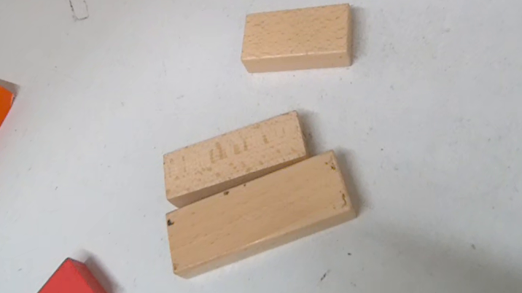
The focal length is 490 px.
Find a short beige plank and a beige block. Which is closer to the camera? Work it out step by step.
Short beige plank: at (300, 37), depth ≈ 27.1 cm
Beige block: at (289, 204), depth ≈ 23.3 cm
Comparison: 23.3 < 27.1
Closer to the camera: beige block
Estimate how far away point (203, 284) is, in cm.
24.3
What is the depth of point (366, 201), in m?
0.24
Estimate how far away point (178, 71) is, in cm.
30.6
